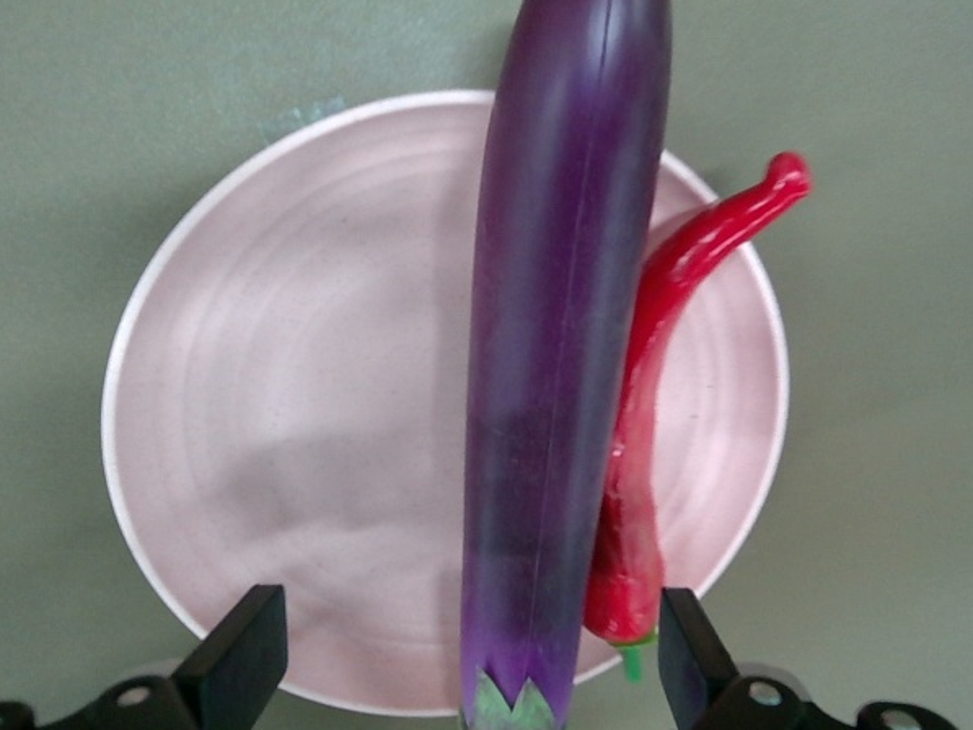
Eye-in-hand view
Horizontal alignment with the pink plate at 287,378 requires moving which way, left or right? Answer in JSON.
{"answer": "left"}
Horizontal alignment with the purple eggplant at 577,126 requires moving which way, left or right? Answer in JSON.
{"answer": "right"}
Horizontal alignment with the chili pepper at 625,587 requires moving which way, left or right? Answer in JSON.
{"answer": "right"}
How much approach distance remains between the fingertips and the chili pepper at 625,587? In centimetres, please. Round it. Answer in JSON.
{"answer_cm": 3}
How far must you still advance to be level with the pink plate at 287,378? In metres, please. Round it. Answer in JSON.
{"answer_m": 0.03}
